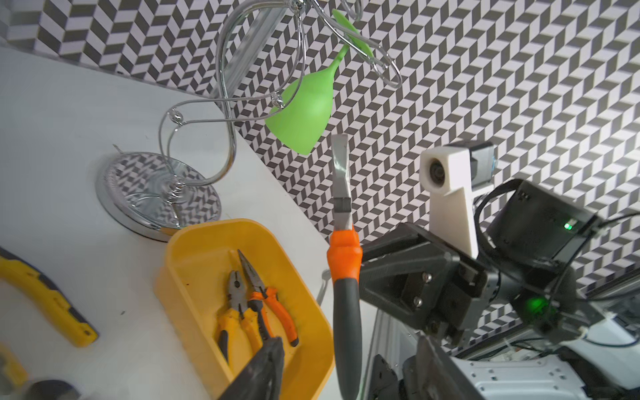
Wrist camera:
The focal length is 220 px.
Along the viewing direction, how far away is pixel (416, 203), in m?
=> About 0.619 m from the camera.
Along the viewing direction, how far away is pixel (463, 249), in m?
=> About 0.182 m from the camera.
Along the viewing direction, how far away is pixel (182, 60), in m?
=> About 0.503 m from the camera.
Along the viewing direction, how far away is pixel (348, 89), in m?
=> About 0.583 m from the camera.
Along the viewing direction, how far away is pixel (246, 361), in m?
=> About 0.293 m from the camera.
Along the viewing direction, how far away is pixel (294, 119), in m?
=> About 0.326 m from the camera.
